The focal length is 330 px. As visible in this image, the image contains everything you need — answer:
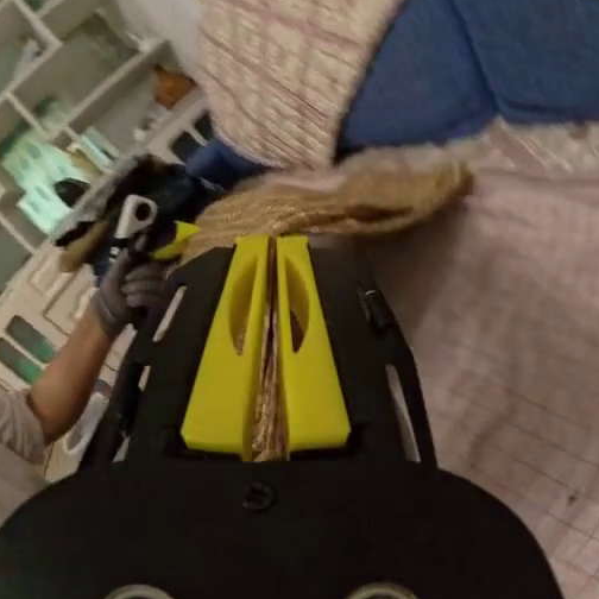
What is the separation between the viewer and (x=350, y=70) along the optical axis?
0.504m

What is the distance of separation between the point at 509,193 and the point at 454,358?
7.89 inches

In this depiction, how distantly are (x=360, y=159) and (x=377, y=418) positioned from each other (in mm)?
716

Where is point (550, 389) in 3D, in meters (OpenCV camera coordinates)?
(0.199, 0.079, 0.222)

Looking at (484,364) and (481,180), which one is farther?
(481,180)

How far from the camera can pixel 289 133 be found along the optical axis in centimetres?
77.9

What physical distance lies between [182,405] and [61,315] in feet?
6.698

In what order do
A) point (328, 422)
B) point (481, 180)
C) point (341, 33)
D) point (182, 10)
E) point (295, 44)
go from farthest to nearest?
point (182, 10) → point (295, 44) → point (341, 33) → point (481, 180) → point (328, 422)

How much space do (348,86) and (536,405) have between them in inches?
22.64

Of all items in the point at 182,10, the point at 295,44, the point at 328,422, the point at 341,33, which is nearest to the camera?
the point at 328,422

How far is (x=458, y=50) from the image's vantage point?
0.387 metres

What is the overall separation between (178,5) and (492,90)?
1.857 m

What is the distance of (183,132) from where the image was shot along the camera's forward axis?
1.636 meters

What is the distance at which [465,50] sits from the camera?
0.383m

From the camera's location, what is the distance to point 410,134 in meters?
0.539

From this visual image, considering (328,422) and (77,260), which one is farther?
(77,260)

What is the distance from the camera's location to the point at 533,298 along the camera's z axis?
27.3cm

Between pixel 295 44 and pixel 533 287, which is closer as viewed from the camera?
pixel 533 287

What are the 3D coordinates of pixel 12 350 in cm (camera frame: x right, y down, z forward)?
(-166.9, 37.6, 153.4)

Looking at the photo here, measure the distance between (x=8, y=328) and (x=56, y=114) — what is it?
1.495 m

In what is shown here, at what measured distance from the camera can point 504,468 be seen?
216 mm

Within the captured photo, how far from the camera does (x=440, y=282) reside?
363 mm

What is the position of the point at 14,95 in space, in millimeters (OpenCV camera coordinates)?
(-1589, -1047, 1188)
